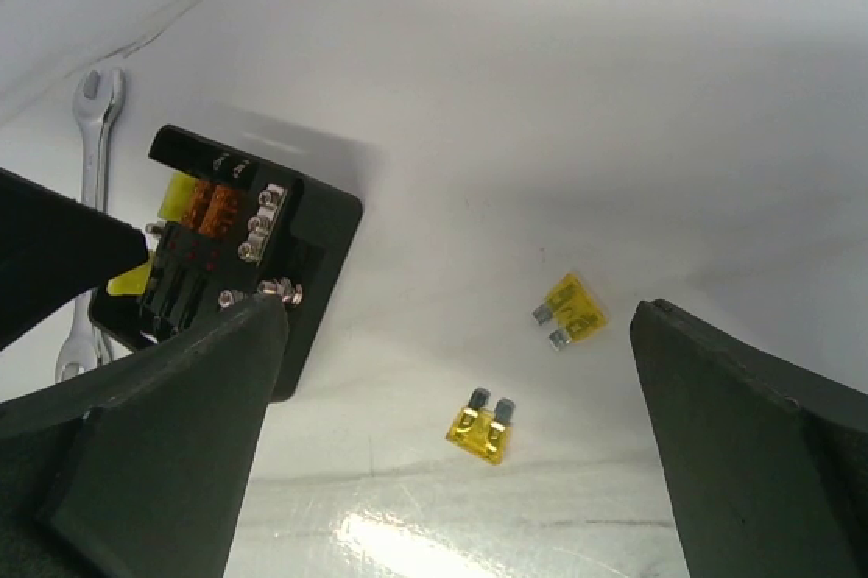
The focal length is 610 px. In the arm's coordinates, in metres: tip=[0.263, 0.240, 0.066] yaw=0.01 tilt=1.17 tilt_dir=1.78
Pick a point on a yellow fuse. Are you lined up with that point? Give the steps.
Yellow fuse: pixel (482, 432)
Where the gripper would land if lowered vertically: (524, 331)
Error right in the picture ≈ -0.015 m
Error up in the picture ≈ -0.031 m
Picture right, in the arm's axes = (cos(yaw), sin(yaw)) = (cos(0.01), sin(0.01)) = (1.000, 0.010)
Picture up, in the arm's axes = (-sin(yaw), cos(yaw)) = (-0.010, 1.000)
Move = error right * picture right + error up * picture up = -0.015 * (1.000, 0.010) + (-0.031) * (-0.010, 1.000) = (-0.015, -0.031) m
Goal = tip + move = (0.263, 0.240) + (-0.015, -0.031) = (0.248, 0.209) m
Distance to move = sqrt((-0.015)^2 + (-0.031)^2) = 0.034 m
Lined up (within 0.02 m)? 0.034 >= 0.02, so no
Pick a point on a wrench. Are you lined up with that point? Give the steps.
Wrench: pixel (86, 351)
Where the gripper would land if lowered vertically: (524, 331)
Error right in the picture ≈ -0.214 m
Error up in the picture ≈ 0.000 m
Picture right, in the arm's axes = (cos(yaw), sin(yaw)) = (cos(0.01), sin(0.01)) = (1.000, 0.010)
Picture up, in the arm's axes = (-sin(yaw), cos(yaw)) = (-0.010, 1.000)
Move = error right * picture right + error up * picture up = -0.214 * (1.000, 0.010) + 0.000 * (-0.010, 1.000) = (-0.214, -0.002) m
Goal = tip + move = (0.263, 0.240) + (-0.214, -0.002) = (0.049, 0.238) m
Distance to move = sqrt((-0.214)^2 + (-0.002)^2) = 0.214 m
Lined up (within 0.02 m)? 0.214 >= 0.02, so no
